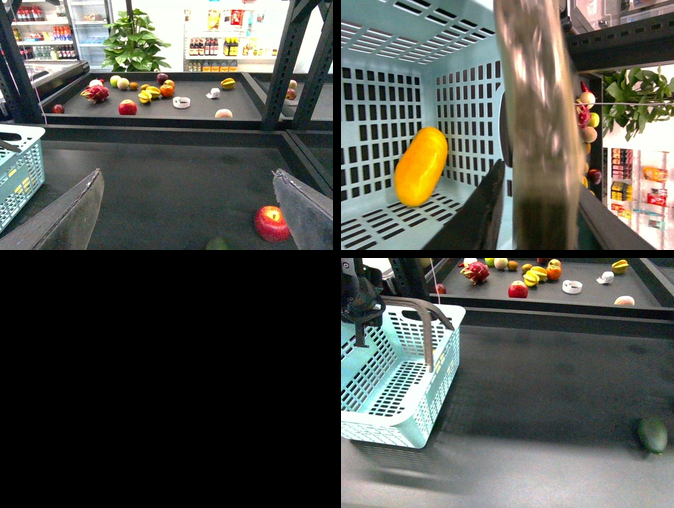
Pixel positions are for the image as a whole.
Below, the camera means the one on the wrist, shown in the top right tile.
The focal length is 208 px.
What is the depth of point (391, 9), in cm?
18.3
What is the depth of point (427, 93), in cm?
35.1
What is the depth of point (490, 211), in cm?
6.9
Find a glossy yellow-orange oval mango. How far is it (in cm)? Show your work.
Position in the image: (420, 165)
Opposite edges: (402, 203), (439, 130)
Apparent span = √((439 - 402)² + (203 - 130)²) = 82 px
True span ≈ 11.3 cm
Distance from the camera = focal length × true span / apparent span = 208 × 11.3 / 82 = 28.7 cm
